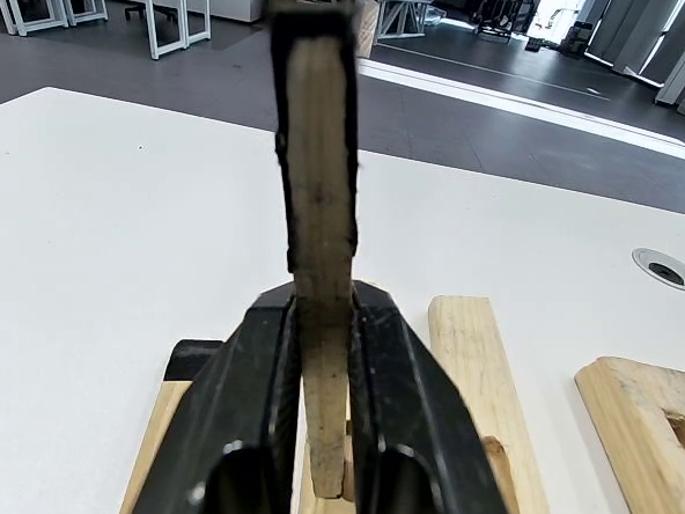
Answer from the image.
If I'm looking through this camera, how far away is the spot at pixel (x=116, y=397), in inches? 6.3 inches
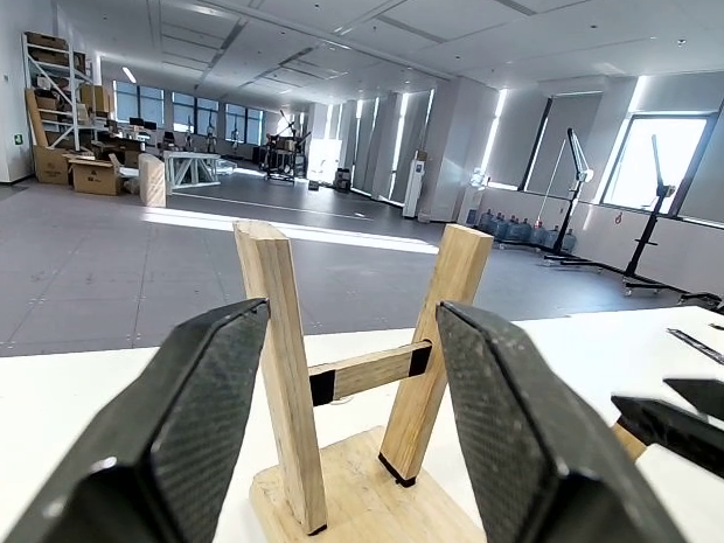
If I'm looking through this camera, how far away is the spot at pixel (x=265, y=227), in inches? 7.3 inches
